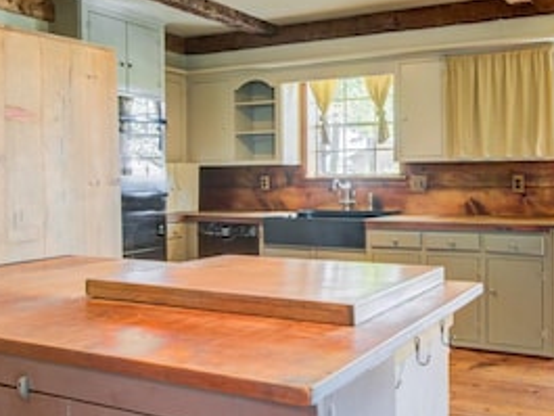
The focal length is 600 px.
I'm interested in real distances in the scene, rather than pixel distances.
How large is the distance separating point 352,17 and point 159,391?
4002 millimetres

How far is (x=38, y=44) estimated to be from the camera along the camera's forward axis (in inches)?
105

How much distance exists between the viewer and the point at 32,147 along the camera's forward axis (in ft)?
8.72

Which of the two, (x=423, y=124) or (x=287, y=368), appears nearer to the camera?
(x=287, y=368)

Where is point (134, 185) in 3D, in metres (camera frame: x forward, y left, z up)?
(4.41, 0.94, 0.17)

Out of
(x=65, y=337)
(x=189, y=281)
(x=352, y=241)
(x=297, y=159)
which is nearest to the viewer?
(x=65, y=337)

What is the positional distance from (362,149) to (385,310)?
3797mm

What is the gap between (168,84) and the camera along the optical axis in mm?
5475

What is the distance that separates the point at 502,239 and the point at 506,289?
0.33 metres

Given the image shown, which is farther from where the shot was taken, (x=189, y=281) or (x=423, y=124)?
(x=423, y=124)

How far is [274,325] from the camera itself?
4.41ft

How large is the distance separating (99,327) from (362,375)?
0.62 meters

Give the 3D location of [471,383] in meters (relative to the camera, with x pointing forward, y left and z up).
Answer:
(3.40, -1.14, -1.02)

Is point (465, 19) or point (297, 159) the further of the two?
point (297, 159)

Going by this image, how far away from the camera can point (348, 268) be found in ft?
5.83

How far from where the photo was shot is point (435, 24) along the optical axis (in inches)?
167

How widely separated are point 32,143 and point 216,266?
1166mm

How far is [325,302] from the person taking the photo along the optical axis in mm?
1317

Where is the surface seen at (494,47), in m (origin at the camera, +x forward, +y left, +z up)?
(4.02, -1.55, 1.15)

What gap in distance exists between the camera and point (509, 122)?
399 centimetres

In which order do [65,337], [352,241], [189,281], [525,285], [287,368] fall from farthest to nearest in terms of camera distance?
[352,241]
[525,285]
[189,281]
[65,337]
[287,368]

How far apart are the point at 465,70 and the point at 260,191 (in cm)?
222

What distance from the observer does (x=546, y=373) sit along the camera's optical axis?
137 inches
